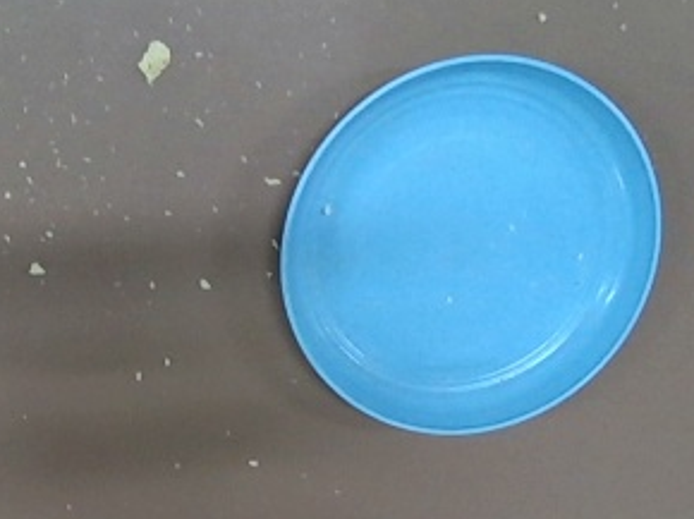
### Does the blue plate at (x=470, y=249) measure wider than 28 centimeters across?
nope

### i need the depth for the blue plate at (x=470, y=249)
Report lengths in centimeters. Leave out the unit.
49.4

